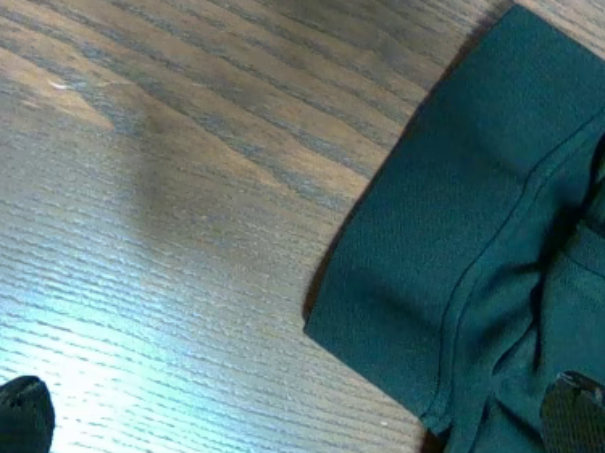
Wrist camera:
1. How far should you strafe to line up with the fabric located at column 538, row 261?
[a] left 11.4 cm
[b] right 11.4 cm
[b] right 11.4 cm
2. What's the distance from my viewpoint to the fabric located at column 538, row 261?
[a] 6.8 cm
[b] 46.9 cm
[c] 24.7 cm
[d] 13.0 cm
[c] 24.7 cm
